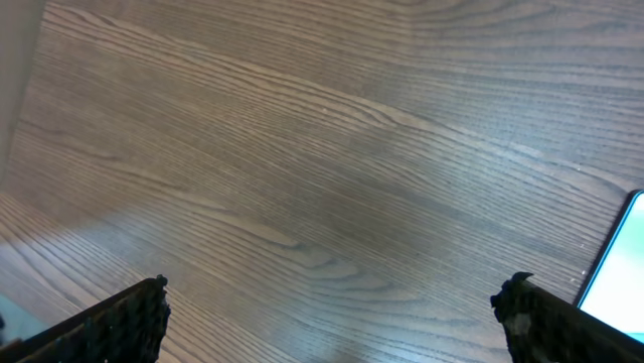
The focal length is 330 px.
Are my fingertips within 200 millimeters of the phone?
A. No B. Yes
A. No
